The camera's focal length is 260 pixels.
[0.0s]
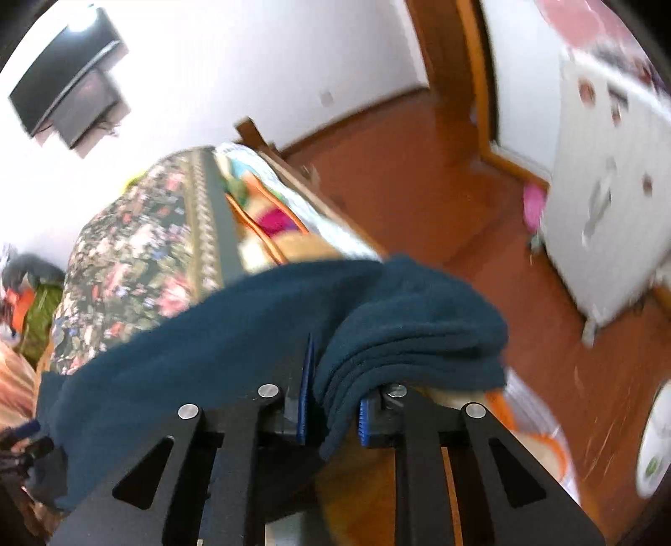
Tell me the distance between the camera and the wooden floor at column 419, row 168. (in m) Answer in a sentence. By my estimate, the wooden floor at column 419, row 168 is 1.041 metres from the camera.
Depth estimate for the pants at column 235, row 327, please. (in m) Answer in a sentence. In this image, the depth of the pants at column 235, row 327 is roughly 0.169 metres.
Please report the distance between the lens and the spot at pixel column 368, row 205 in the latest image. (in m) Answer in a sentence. From the lens, the spot at pixel column 368, row 205 in the latest image is about 1.014 metres away.
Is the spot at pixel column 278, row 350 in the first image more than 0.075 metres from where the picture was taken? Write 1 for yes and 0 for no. 1
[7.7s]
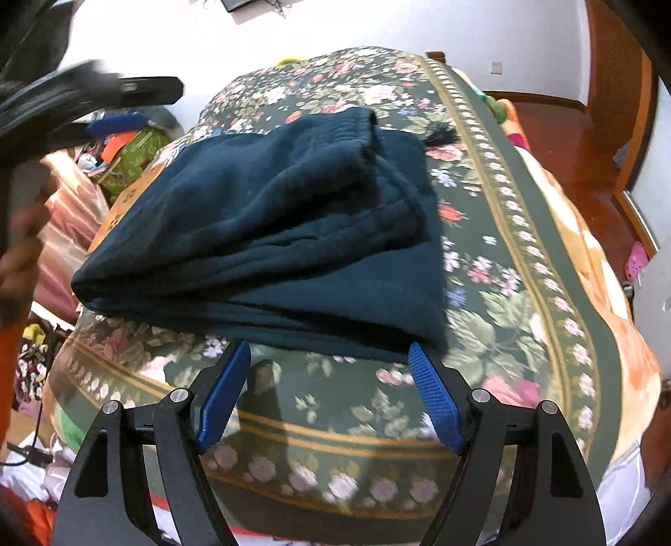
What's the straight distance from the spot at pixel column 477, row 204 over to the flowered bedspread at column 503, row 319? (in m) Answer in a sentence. Between the spot at pixel column 477, row 204 and the flowered bedspread at column 503, row 319, the distance is 0.115 metres.
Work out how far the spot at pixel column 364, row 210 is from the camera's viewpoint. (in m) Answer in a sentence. From where the picture was taken, the spot at pixel column 364, row 210 is about 0.122 metres away.
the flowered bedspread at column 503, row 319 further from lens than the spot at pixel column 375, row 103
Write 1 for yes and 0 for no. 0
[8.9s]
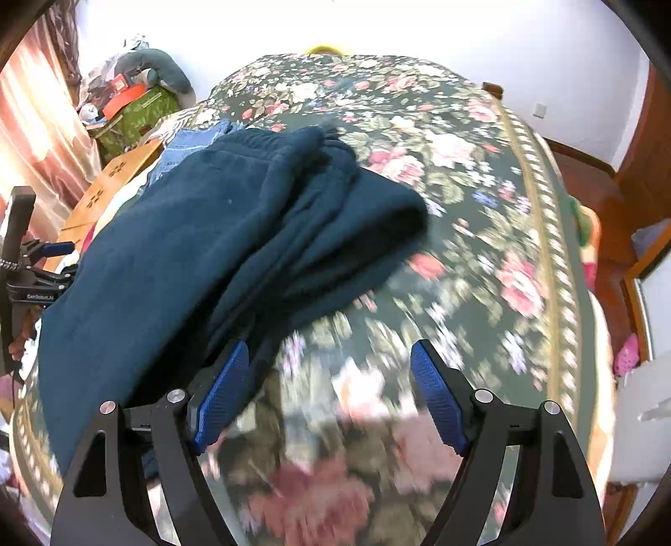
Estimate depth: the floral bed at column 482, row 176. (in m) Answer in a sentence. From the lens, the floral bed at column 482, row 176 is about 0.219 metres away.
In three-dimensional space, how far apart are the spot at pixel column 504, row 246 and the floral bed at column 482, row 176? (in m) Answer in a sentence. The distance from the spot at pixel column 504, row 246 to the floral bed at column 482, row 176 is 0.083 metres.
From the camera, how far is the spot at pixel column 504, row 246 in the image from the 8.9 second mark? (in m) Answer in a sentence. The camera's distance to the spot at pixel column 504, row 246 in the image from the 8.9 second mark comes out to 0.187 metres.
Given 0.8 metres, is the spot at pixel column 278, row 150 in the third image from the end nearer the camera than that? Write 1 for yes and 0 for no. 0
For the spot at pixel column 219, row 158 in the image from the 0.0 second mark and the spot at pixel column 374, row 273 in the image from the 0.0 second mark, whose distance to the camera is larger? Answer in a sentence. Between the spot at pixel column 219, row 158 in the image from the 0.0 second mark and the spot at pixel column 374, row 273 in the image from the 0.0 second mark, the greater distance from the camera belongs to the spot at pixel column 219, row 158 in the image from the 0.0 second mark.
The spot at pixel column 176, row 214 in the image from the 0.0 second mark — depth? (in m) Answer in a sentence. The depth of the spot at pixel column 176, row 214 in the image from the 0.0 second mark is 0.323 metres.
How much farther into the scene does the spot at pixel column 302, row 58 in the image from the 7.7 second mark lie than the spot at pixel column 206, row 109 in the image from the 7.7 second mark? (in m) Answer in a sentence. The spot at pixel column 302, row 58 in the image from the 7.7 second mark is more remote from the camera than the spot at pixel column 206, row 109 in the image from the 7.7 second mark by 0.414 metres.
